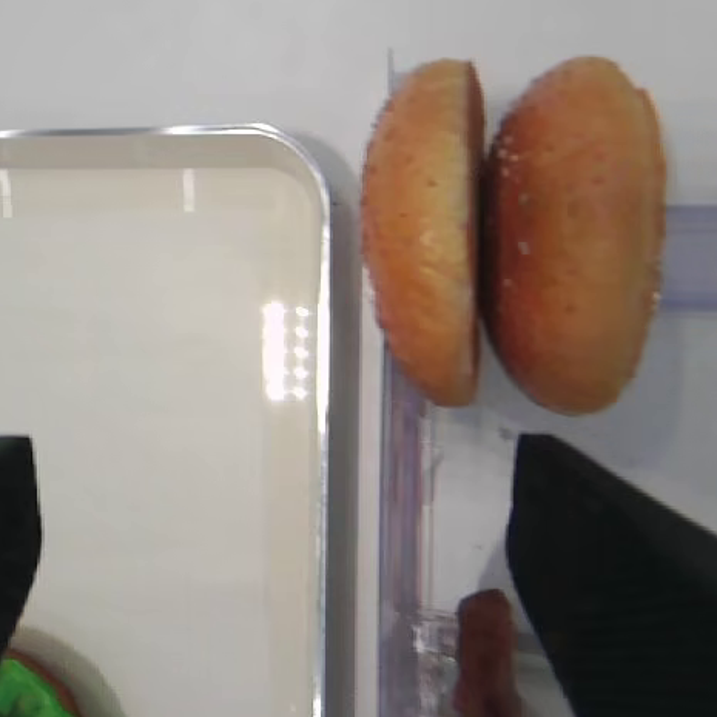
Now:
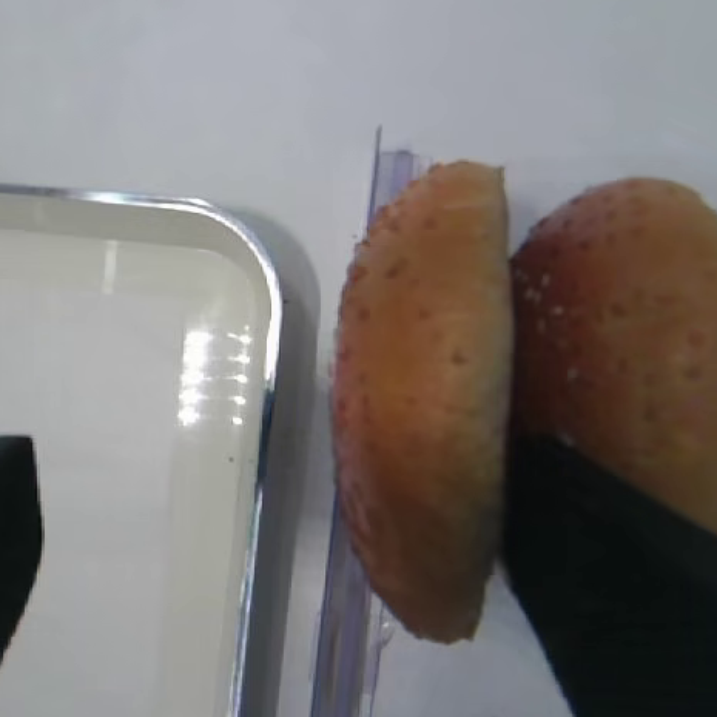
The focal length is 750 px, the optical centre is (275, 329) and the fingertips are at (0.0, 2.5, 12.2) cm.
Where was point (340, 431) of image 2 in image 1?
[366, 255]
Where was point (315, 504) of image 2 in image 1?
[371, 361]
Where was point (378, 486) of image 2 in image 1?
[390, 279]
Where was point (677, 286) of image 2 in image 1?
[588, 124]
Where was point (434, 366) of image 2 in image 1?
[417, 190]
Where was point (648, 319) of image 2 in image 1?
[568, 150]
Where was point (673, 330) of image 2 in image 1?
[585, 153]
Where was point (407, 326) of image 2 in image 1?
[399, 169]
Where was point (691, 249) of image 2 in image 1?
[598, 97]
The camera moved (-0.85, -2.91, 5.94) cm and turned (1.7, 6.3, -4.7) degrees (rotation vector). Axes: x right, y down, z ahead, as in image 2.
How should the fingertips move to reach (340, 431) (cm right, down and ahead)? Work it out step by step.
In image 1: (366, 255)
Lens distortion: small
With the camera's turn undone = (366, 255) rotated by (-1.7, -6.3, 4.7) degrees = (288, 282)
Parallax in y = 282 - 431 = -149 px
Pixels from centre = 282 - 329 = -47 px
Depth = (focal length * move down - pixels from centre * move ahead) / parallax = (750 * (-2.91) - (-47) * 5.94) / (-149) = (-2182.5 - (-279.18)) / (-149) = -1903.32 / (-149) = 12.8 cm
Right of the camera = (x - centre x) * depth / focal length = (340 - 275) * 12.8 / 750 = 1.1 cm
Down from the camera = (y - centre y) * depth / focal length = (431 - 329) * 12.8 / 750 = 1.7 cm
Offset = (right, down, depth) - fingertips = (1.1, 1.7, 12.8) - (0.0, 2.5, 12.2) = (1.1, -0.8, 0.6) cm
Is that point where the fingertips would close? maybe
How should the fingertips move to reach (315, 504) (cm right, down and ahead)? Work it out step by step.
In image 1: (371, 361)
Lens distortion: small
With the camera's turn undone = (371, 361) rotated by (-1.7, -6.3, 4.7) degrees = (284, 387)
Parallax in y = 387 - 504 = -117 px
Pixels from centre = 387 - 329 = 58 px
Depth = (focal length * move down - pixels from centre * move ahead) / parallax = (750 * (-2.91) - 58 * 5.94) / (-117) = (-2182.5 - 344.52) / (-117) = -2527.02 / (-117) = 21.6 cm
Right of the camera = (x - centre x) * depth / focal length = (315 - 275) * 21.6 / 750 = 1.2 cm
Down from the camera = (y - centre y) * depth / focal length = (504 - 329) * 21.6 / 750 = 5.0 cm
Offset = (right, down, depth) - fingertips = (1.2, 5.0, 21.6) - (0.0, 2.5, 12.2) = (1.2, 2.5, 9.4) cm
Is that point where the fingertips would close? no
